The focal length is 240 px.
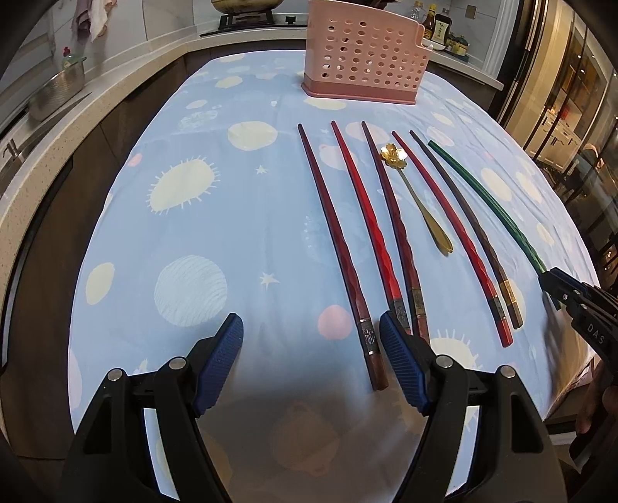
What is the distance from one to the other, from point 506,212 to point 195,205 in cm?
30.4

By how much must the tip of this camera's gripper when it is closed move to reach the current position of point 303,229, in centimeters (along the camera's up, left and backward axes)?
(5.0, 0.4, -2.7)

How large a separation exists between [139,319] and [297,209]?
0.131 m

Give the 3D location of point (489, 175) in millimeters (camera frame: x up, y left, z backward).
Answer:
(95, -225, -225)

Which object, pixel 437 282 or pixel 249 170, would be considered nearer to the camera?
pixel 437 282

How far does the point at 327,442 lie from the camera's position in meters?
0.091

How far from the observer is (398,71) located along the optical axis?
25.5 cm

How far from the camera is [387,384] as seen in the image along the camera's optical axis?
10.8 cm

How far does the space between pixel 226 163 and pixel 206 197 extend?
0.041 meters

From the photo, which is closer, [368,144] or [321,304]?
[321,304]

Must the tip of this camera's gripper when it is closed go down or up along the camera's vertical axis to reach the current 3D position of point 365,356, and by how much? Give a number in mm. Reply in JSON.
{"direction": "down", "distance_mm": 22}

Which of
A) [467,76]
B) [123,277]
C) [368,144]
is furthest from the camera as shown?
[467,76]

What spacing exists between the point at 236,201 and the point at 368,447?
0.587 feet

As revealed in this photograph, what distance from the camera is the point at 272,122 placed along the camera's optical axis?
22.8 centimetres

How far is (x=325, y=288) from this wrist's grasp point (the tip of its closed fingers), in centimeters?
1.7

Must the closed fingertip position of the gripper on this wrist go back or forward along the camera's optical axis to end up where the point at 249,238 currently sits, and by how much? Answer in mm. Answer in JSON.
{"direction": "forward", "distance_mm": 21}

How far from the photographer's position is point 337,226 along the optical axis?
0.160 m

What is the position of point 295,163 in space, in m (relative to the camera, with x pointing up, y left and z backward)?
(0.075, 0.012, -0.193)

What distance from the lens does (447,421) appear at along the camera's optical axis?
4.6 centimetres

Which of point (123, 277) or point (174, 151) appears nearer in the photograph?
point (123, 277)

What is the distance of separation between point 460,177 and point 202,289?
26.1 centimetres

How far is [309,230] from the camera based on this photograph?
15.7 centimetres

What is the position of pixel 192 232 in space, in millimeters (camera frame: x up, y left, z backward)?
(13, 81, -150)

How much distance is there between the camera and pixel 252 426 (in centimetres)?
9.3

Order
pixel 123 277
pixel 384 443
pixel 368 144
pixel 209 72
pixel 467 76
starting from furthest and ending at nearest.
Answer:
pixel 467 76 → pixel 209 72 → pixel 368 144 → pixel 123 277 → pixel 384 443

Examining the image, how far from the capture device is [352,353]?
0.118 meters

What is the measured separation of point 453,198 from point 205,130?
261 millimetres
